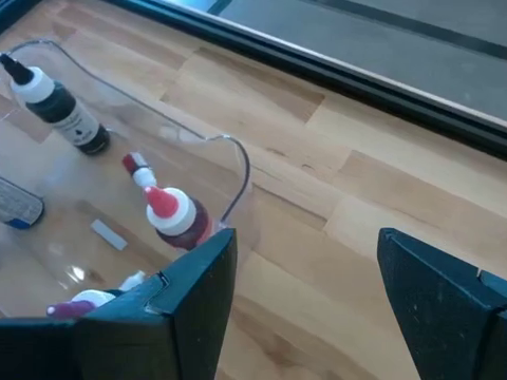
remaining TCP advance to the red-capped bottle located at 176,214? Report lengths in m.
About 0.08 m, forward only.
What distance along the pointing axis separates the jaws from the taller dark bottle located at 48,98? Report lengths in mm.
200 mm or so.
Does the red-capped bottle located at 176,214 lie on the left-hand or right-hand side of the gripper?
My answer: left.
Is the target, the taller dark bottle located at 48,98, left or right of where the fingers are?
Left, as far as I can tell.
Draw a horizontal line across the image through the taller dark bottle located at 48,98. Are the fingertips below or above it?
In the image, the fingertips are below the taller dark bottle located at 48,98.
